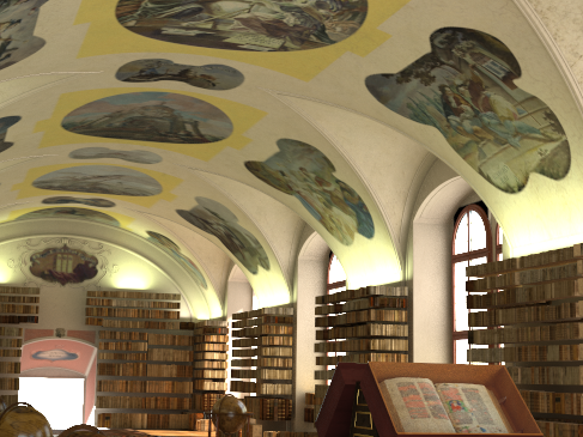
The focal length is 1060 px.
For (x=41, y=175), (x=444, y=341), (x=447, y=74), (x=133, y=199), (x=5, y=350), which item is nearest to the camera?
(x=447, y=74)

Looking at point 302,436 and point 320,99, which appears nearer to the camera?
point 320,99

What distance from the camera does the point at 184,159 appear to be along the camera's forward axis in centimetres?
2712

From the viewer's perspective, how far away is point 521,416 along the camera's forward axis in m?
8.61

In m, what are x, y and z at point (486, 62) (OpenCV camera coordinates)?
(2.93, -2.34, 15.99)

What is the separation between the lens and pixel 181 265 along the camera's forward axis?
39529 mm

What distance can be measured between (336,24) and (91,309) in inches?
912

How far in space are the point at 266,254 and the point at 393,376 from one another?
22450mm

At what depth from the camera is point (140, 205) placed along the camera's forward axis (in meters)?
34.2

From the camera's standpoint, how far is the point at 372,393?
338 inches

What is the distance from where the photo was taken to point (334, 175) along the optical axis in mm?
23337

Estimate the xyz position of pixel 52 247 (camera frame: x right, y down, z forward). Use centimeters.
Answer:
(-867, 104, 3820)

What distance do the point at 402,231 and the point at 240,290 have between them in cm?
1552

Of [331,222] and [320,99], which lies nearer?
[320,99]

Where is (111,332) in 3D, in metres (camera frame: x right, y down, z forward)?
(-6.39, 4.04, 37.65)

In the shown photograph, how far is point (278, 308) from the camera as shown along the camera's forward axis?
1187 inches

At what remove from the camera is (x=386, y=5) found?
15.5 metres

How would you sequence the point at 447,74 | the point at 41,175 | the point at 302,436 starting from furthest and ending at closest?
the point at 41,175 > the point at 302,436 > the point at 447,74

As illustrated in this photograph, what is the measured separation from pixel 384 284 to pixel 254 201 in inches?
248

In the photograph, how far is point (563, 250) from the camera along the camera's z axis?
1590 centimetres

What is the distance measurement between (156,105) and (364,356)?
694 cm

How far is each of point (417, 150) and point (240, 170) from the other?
5.90m

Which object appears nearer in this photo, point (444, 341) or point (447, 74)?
point (447, 74)
